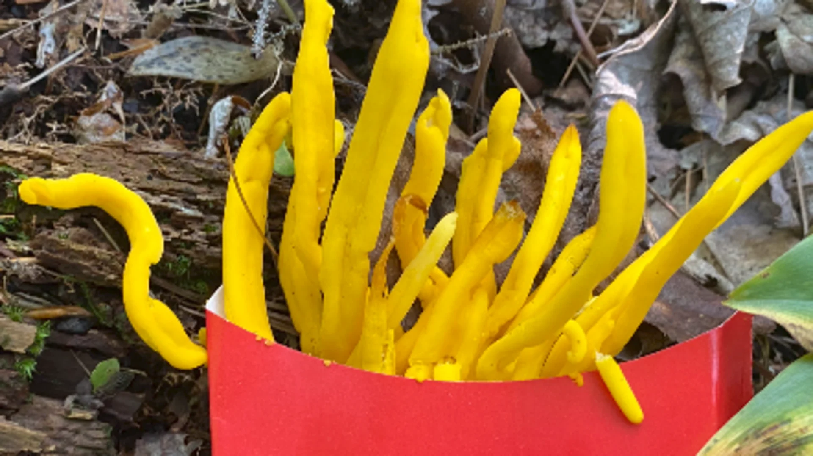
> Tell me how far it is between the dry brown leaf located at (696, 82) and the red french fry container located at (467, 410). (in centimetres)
12.7 cm
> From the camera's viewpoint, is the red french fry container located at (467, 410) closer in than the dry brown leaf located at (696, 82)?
Yes
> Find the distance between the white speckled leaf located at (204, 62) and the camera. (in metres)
0.234 m
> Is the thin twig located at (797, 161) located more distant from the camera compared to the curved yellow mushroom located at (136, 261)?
Yes
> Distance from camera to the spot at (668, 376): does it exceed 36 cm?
No
